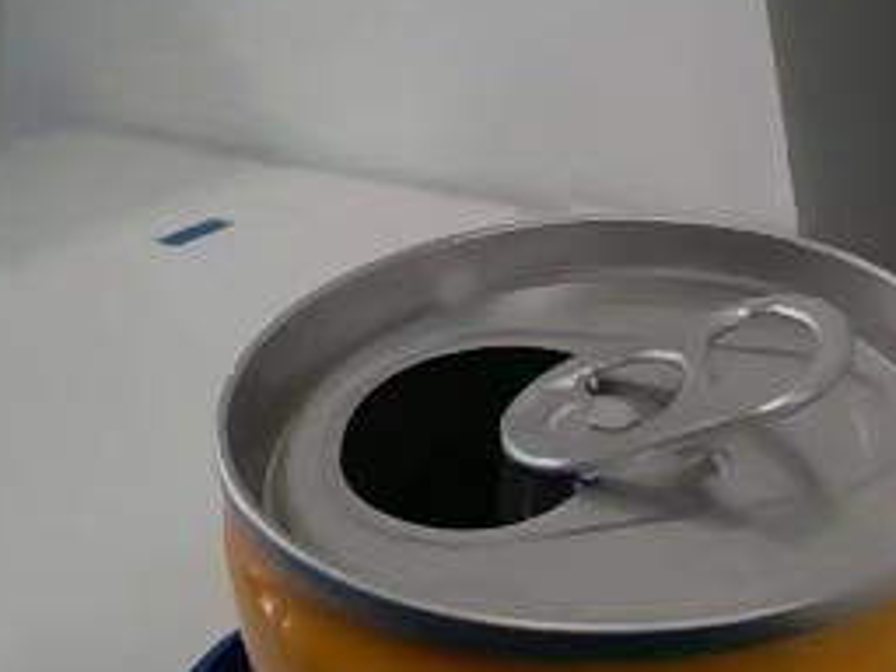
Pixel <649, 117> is 0.05 m above the work surface.
